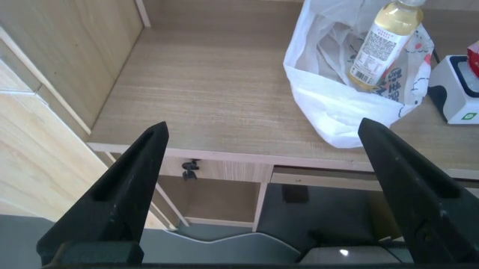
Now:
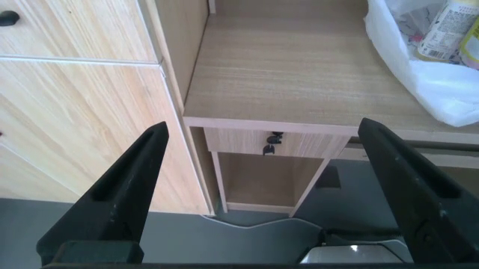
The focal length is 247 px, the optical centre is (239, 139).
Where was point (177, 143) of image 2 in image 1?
[97, 166]
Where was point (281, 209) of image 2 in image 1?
[242, 224]
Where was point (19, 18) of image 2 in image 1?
out of view
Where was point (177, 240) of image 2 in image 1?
hidden
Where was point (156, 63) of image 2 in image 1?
[30, 91]
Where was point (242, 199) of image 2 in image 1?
[201, 214]
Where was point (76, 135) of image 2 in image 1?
out of view
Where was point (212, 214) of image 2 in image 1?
[173, 228]
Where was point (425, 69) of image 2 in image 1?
[336, 96]
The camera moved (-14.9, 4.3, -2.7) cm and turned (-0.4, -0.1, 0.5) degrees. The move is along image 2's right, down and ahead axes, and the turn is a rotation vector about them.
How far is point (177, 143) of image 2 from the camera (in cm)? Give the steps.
In image 1: (97, 166)
Lens distortion: small
Without the rotation = (97, 166) rotated by (0.4, 0.1, -0.5) degrees = (98, 165)
Parallax in x = 98 − 177 = -79 px
Pixels from centre = 98 − 239 = -141 px
Depth = (focal length × move right − pixels from centre × move ahead) / parallax = (247 × (-14.9) − (-141) × (-2.7)) / (-79) = (-3680.3 − 380.7) / (-79) = -4061 / (-79) = 51.4 cm
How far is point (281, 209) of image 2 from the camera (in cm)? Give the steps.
In image 1: (242, 224)
Lens distortion: small
Without the rotation = (242, 224) rotated by (0.4, 0.1, -0.5) degrees = (243, 222)
Parallax in x = 243 − 281 = -38 px
Pixels from centre = 243 − 239 = 4 px
Depth = (focal length × move right − pixels from centre × move ahead) / parallax = (247 × (-14.9) − 4 × (-2.7)) / (-38) = (-3680.3 − (-10.8)) / (-38) = -3669.5 / (-38) = 96.6 cm
